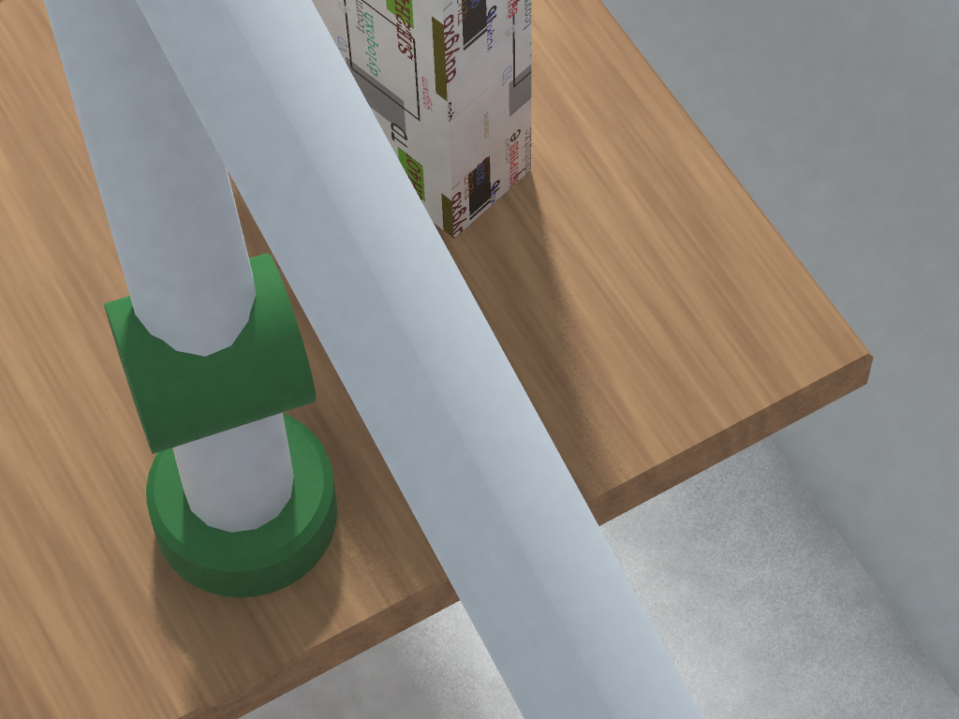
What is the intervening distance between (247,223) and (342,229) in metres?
0.475

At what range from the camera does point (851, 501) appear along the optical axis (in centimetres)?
177.7

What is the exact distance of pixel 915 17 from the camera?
4.428ft

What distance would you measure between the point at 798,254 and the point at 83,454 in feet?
2.135

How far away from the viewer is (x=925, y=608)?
5.713 feet

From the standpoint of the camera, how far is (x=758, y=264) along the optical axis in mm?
1199

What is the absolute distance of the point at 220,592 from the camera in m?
1.108

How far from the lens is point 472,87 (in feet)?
3.678

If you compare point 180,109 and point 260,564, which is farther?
point 260,564

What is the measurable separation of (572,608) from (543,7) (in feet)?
1.967

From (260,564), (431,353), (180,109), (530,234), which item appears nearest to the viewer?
(431,353)

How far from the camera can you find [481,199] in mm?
1205

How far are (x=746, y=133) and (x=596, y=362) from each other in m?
0.505

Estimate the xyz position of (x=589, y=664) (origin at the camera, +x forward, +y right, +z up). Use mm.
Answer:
(737, 33, -91)

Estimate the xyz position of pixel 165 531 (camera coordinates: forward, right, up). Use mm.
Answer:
(1095, -139, -76)

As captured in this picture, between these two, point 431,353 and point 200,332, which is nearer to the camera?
point 431,353

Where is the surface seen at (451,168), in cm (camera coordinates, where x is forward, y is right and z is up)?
(115.8, -1.3, 8.9)

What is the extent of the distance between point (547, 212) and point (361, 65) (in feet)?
0.419

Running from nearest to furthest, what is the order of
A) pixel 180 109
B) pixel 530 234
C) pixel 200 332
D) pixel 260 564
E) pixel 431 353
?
1. pixel 431 353
2. pixel 180 109
3. pixel 200 332
4. pixel 260 564
5. pixel 530 234

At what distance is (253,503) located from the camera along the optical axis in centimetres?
107.3

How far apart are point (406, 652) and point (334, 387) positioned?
0.652 meters

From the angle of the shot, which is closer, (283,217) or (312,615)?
(283,217)

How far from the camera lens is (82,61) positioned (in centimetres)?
88.1
